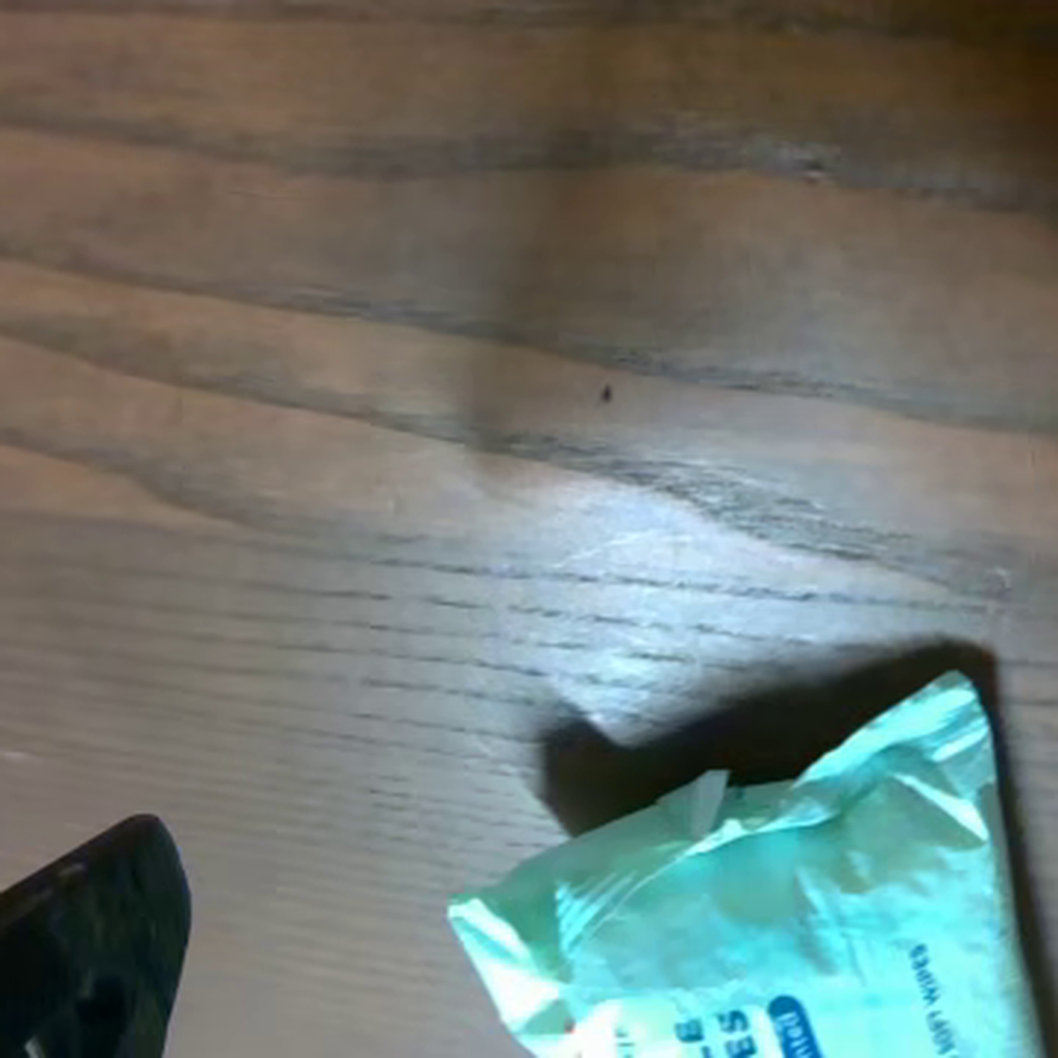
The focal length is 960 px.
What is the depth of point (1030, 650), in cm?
12.4
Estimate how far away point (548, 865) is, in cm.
13.4
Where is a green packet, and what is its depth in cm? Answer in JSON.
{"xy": [774, 921], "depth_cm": 12.1}
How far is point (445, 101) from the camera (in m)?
0.111
